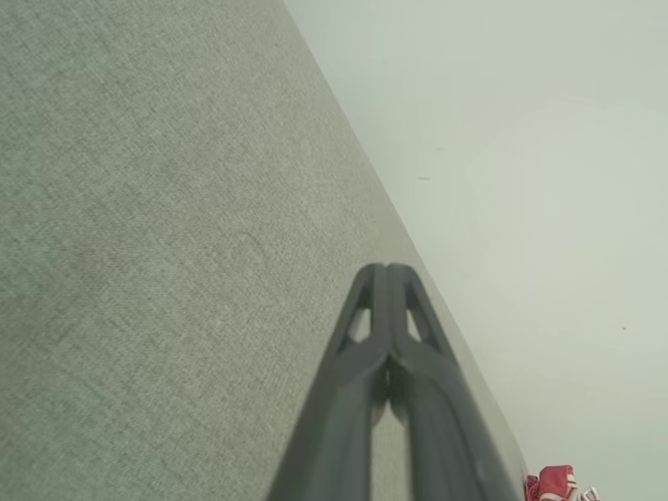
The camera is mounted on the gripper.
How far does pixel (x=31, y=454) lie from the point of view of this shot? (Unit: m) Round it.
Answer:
0.13 m
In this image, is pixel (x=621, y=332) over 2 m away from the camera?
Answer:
No
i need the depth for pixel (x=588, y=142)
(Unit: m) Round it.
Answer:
0.58 m
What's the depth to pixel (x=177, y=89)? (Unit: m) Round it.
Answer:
0.22 m
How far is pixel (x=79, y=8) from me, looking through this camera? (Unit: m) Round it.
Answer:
0.18 m
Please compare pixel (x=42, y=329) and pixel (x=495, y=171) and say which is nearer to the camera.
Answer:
Pixel (x=42, y=329)
